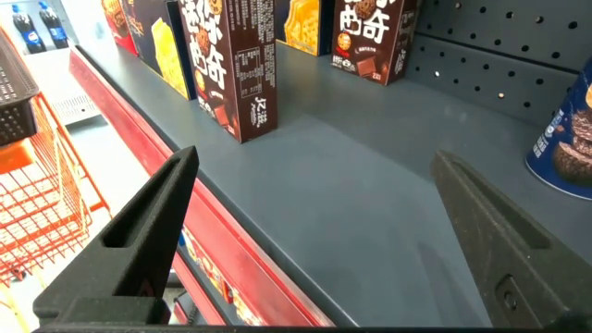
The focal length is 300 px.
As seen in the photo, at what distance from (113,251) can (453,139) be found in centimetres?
29.7

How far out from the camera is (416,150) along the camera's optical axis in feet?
0.91

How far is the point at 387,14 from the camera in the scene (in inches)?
13.18

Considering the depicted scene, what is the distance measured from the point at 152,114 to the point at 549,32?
1.293 ft

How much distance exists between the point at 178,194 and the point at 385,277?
14.0cm

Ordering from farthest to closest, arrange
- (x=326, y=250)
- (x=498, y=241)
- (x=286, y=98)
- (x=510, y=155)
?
(x=286, y=98) > (x=510, y=155) > (x=326, y=250) > (x=498, y=241)

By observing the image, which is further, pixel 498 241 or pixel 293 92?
pixel 293 92

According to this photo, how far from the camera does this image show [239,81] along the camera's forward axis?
243mm

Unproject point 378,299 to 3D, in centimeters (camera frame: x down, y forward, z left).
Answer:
(7.8, 17.6, -4.8)

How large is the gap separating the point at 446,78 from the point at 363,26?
0.12 m

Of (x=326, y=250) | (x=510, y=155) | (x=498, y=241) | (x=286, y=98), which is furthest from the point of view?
(x=286, y=98)

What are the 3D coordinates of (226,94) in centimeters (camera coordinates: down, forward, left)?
(-6.2, 26.2, 6.1)

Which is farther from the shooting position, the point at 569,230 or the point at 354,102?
the point at 354,102

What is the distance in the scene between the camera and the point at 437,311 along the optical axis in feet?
0.56

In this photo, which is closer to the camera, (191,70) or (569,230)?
(569,230)

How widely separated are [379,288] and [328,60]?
0.35 metres

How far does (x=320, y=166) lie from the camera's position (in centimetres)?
26.3

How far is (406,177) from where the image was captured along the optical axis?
0.25 metres

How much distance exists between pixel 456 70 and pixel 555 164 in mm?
155

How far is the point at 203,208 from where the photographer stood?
239 millimetres

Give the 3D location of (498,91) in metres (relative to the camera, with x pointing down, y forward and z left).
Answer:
(-0.081, 0.323, -0.217)

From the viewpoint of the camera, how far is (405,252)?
19.9cm

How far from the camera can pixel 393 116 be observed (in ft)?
1.06
